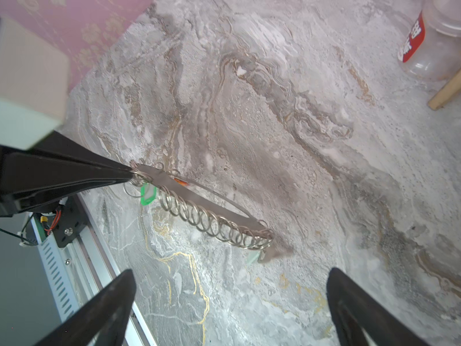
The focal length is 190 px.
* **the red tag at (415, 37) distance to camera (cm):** 25.0
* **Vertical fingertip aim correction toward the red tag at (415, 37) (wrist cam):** up
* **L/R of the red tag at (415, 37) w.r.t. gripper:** right
